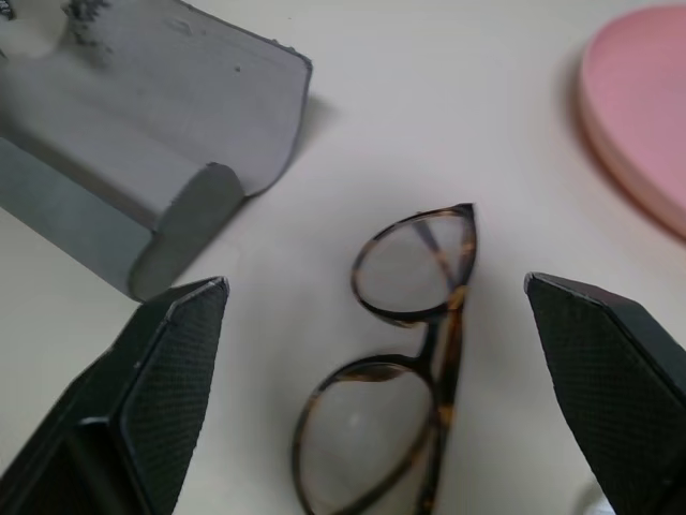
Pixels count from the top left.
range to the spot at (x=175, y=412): 0.070 metres
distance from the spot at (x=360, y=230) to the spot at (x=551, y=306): 0.091 metres
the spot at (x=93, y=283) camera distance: 0.151 metres
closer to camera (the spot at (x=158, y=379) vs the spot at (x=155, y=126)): the spot at (x=158, y=379)
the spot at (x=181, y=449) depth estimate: 0.072 metres
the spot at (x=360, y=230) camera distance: 0.171 metres
